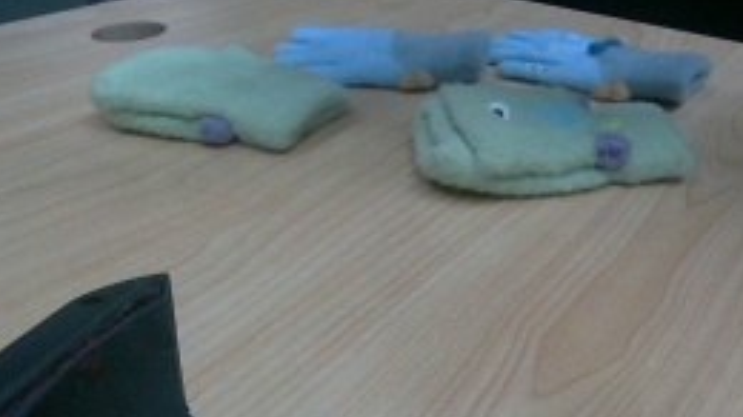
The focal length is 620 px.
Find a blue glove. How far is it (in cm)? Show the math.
Position in the image: (378, 58)
Edges: (275, 52), (484, 62)
Size in the image = √((484 − 275)² + (62 − 52)²) = 209 px
Actual size ≈ 12.9 cm
Depth = focal length × actual size ÷ size in the image = 620 × 12.9 ÷ 209 = 38.3 cm
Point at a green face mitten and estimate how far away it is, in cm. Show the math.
Position in the image: (210, 95)
Edges: (92, 83), (345, 107)
Size in the image = √((345 − 92)² + (107 − 83)²) = 254 px
Actual size ≈ 11.9 cm
Depth = focal length × actual size ÷ size in the image = 620 × 11.9 ÷ 254 = 29.0 cm
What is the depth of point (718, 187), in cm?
26.7
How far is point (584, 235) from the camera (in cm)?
23.4
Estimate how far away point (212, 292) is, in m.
0.203
